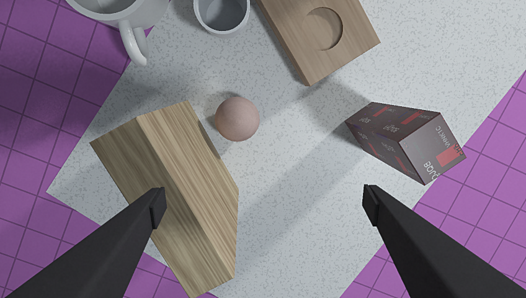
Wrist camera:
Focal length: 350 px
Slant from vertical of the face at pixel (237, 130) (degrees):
68
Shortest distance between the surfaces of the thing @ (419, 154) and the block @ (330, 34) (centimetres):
5.0
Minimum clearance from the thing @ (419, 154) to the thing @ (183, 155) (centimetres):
13.0
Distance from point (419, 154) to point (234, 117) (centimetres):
15.5
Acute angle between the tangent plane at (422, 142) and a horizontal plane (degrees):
0
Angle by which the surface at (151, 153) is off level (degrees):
0
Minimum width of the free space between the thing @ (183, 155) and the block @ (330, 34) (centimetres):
10.7
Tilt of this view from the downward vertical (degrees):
11
